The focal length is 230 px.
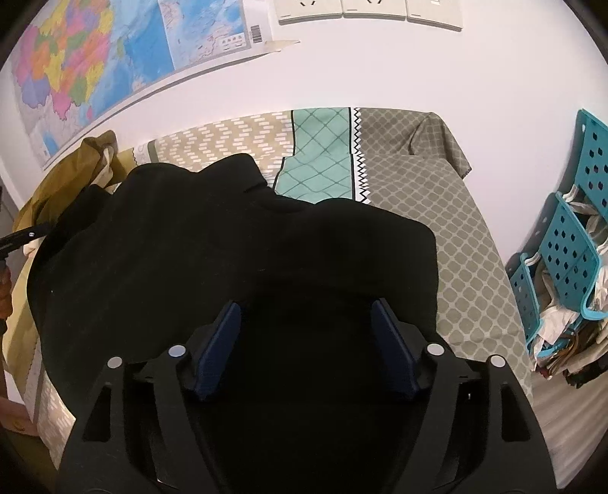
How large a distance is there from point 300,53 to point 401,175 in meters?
0.222

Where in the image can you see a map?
[95, 65]

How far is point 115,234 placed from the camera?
148 millimetres

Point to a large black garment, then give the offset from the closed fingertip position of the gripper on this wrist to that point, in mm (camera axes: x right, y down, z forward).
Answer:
(236, 243), offset (-43, -38, 12)

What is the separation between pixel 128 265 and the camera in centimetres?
13.1

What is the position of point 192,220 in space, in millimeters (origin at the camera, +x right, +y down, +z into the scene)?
(-78, -18, 150)

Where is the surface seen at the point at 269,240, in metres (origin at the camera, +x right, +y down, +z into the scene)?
(-0.022, -0.004, 0.142)

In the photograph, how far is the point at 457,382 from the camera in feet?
0.166

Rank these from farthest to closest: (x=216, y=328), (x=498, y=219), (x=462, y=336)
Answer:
1. (x=498, y=219)
2. (x=462, y=336)
3. (x=216, y=328)

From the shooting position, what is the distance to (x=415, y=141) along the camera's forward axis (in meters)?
0.285

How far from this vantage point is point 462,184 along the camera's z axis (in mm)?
206

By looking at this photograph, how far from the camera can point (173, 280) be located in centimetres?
12.4

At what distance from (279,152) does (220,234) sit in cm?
22.1

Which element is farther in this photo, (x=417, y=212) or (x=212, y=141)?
(x=212, y=141)

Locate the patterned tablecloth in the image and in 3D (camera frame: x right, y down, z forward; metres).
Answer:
(448,213), at (0.132, -0.030, 0.183)

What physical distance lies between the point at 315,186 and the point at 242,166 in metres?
0.078

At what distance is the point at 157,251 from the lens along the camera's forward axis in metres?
0.136

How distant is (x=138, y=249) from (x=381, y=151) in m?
0.312

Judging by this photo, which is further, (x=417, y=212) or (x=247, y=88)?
(x=247, y=88)

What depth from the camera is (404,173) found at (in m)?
0.226
